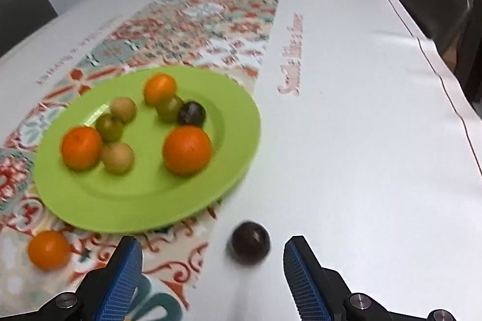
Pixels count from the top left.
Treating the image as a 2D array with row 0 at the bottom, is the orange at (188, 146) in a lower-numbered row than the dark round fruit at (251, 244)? no
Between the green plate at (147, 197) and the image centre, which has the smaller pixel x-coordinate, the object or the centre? the object
